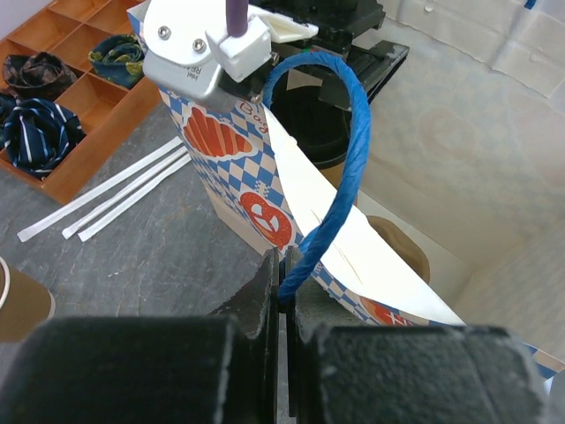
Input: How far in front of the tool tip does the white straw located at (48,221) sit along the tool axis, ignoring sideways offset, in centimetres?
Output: about 20 centimetres
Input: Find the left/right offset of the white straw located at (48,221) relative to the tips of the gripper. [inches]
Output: left: 12 inches
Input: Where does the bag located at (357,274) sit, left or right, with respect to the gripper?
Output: right
